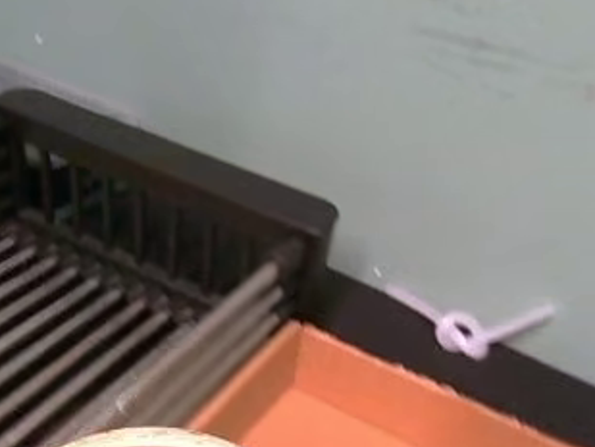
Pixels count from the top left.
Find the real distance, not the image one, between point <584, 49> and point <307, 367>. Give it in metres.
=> Approximately 0.198 m
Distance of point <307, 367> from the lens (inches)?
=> Approximately 14.8 in
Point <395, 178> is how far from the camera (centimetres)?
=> Approximately 44.2 cm
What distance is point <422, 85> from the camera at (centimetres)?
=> Approximately 41.2 cm
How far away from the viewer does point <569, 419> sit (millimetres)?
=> Approximately 390 mm
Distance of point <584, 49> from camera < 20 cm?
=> No
